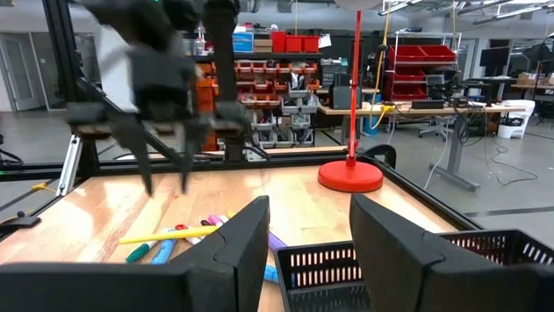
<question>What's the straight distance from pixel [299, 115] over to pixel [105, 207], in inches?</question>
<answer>74.3 inches.</answer>
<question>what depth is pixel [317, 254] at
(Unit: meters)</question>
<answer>0.333 meters.</answer>
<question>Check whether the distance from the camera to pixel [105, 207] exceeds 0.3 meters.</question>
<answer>Yes.</answer>
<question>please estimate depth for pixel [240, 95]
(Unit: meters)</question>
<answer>2.316 meters.</answer>
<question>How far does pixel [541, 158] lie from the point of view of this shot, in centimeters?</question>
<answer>324.9 centimeters.</answer>
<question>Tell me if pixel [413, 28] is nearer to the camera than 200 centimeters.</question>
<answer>No.</answer>
